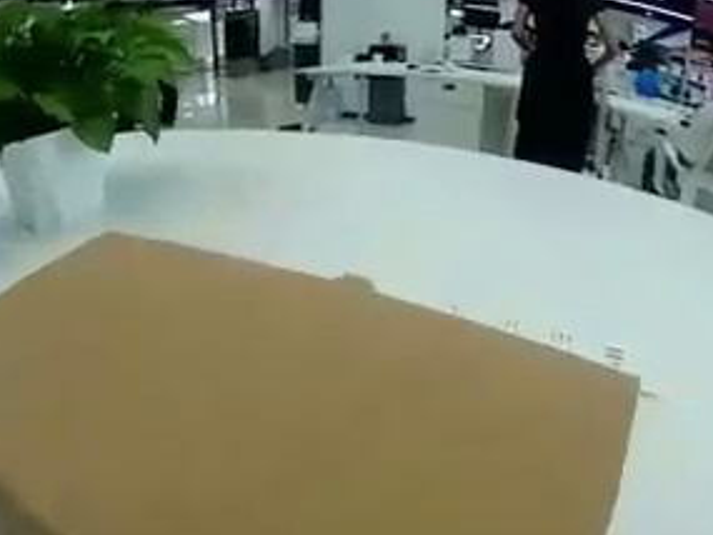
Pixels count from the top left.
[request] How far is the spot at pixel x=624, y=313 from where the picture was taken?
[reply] approx. 40.8 centimetres
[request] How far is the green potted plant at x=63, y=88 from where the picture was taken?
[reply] approx. 51.8 centimetres
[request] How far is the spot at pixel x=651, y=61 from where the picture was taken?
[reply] approx. 478.8 centimetres
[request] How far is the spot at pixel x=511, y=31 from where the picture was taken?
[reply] approx. 253.6 centimetres
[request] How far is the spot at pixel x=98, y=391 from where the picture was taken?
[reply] approx. 14.9 centimetres
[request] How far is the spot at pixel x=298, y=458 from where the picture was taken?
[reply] approx. 12.6 centimetres
